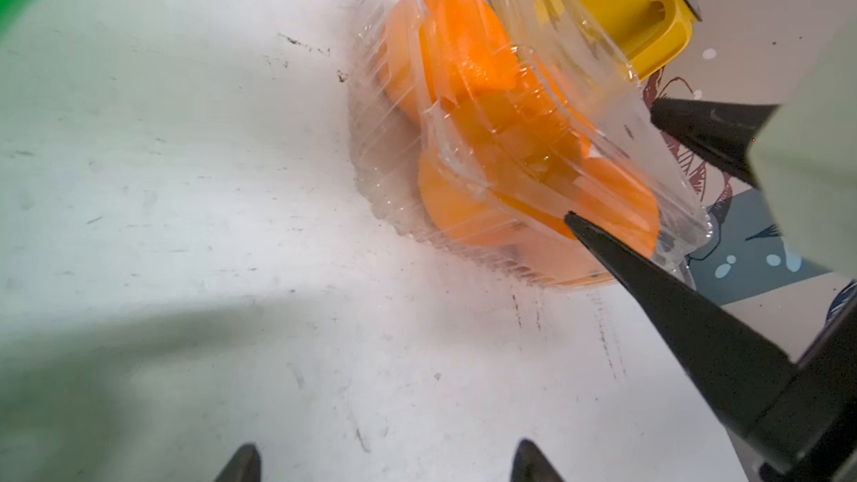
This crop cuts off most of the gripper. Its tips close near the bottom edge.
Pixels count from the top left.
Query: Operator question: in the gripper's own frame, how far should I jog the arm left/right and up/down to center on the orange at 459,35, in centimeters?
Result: right: 3.0 centimeters, then up: 5.7 centimeters
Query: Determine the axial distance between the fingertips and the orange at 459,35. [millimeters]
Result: 130 millimeters
